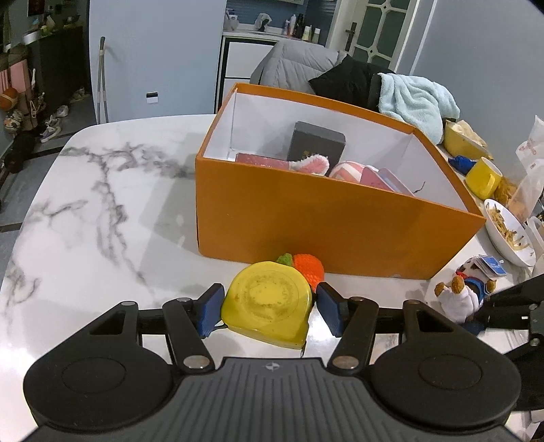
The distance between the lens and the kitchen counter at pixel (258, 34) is 59.0 in.
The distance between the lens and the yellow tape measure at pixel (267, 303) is 5.2 in.
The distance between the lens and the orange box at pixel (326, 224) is 8.3 in.
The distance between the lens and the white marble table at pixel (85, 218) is 9.9 in.
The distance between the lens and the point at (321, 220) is 8.1 in.
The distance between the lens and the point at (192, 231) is 10.6 in.
